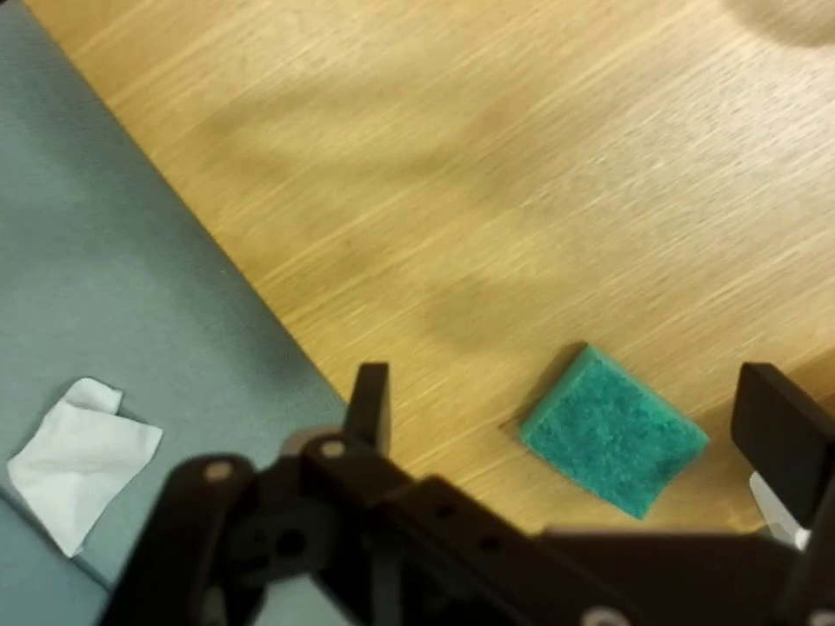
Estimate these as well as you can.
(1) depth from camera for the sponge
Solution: From the viewpoint of this photo, the sponge is 0.340m away.
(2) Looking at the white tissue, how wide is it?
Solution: The white tissue is roughly 0.098m across.
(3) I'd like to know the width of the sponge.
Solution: To grasp the sponge, the gripper must open about 0.088m.
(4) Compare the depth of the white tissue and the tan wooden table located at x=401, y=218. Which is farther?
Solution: Of the white tissue and the tan wooden table, the one farther from the camera is the white tissue.
